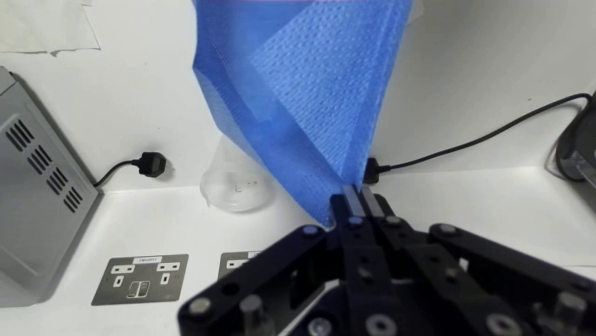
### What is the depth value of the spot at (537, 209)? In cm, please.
60.1cm.

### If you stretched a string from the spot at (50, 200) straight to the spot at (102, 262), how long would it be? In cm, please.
13.7cm.

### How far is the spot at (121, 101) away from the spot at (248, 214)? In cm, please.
30.0cm.

